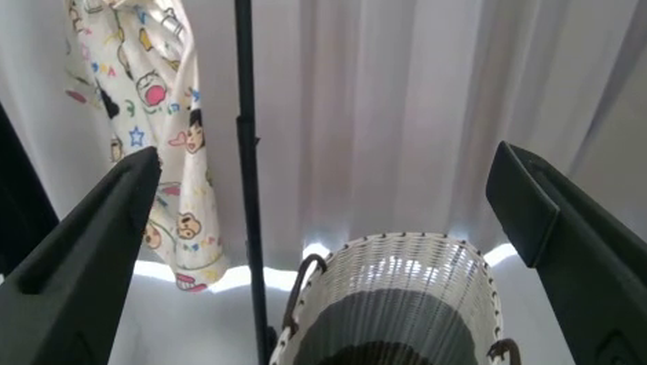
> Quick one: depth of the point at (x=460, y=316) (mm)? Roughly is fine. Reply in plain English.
The camera is separated from the point at (x=460, y=316) by 919mm.
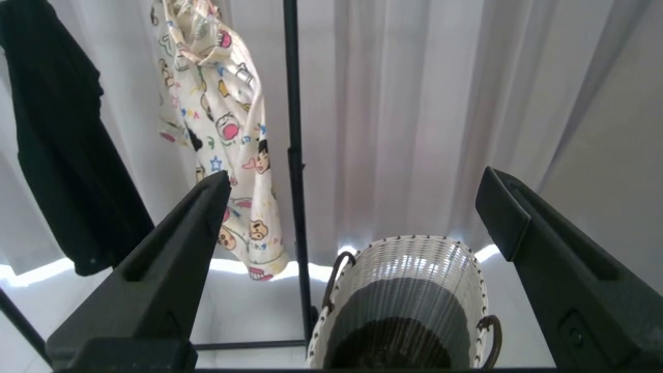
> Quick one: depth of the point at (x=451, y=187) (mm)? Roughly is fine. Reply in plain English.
The camera is separated from the point at (x=451, y=187) by 1261mm.
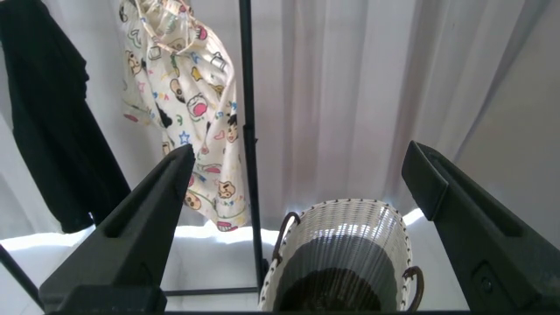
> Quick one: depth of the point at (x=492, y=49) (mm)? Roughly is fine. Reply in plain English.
The camera is separated from the point at (x=492, y=49) by 997mm.
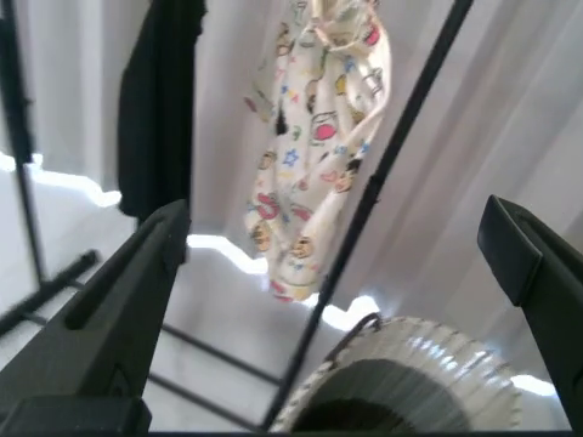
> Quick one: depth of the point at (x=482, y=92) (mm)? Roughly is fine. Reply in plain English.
The camera is separated from the point at (x=482, y=92) by 884mm.
